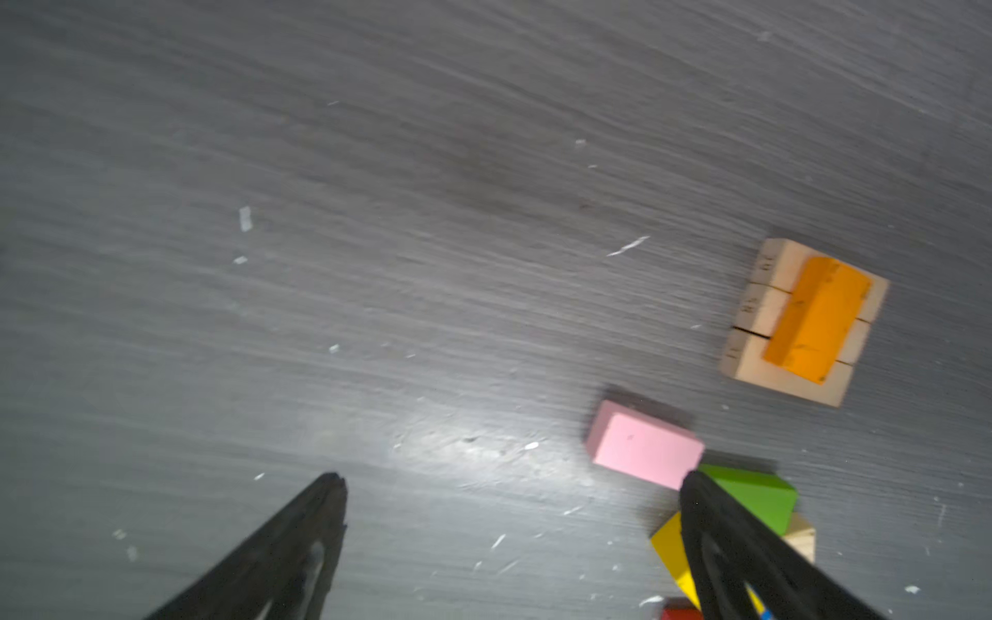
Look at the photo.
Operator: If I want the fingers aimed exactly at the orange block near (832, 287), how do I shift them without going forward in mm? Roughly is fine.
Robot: right 166 millimeters and up 13 millimeters
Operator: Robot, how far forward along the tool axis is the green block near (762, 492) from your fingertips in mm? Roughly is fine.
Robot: 71 millimeters
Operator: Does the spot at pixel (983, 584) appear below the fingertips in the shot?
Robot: yes
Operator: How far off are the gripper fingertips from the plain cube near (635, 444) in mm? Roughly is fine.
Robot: 120 millimeters
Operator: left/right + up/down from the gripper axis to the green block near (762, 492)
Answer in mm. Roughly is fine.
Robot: right 152 millimeters and down 101 millimeters
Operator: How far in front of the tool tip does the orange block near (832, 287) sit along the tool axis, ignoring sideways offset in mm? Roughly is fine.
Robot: 95 millimeters
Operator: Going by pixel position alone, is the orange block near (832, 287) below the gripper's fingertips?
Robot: no
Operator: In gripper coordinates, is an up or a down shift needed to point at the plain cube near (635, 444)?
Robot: down
